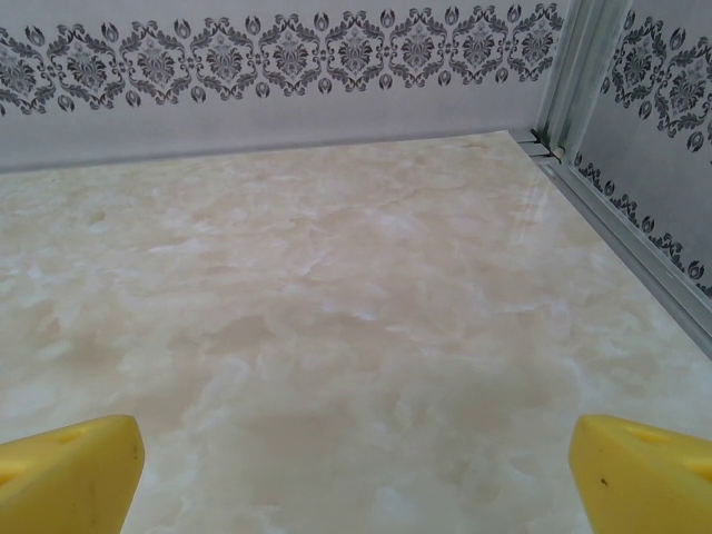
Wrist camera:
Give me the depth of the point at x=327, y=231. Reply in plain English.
That's 12 in.
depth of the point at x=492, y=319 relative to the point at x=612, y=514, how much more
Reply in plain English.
It's 7 in farther away.
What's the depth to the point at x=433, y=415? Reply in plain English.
That's 8 in.
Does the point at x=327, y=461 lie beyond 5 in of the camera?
yes
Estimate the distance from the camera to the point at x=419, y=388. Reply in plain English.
9 in, roughly.
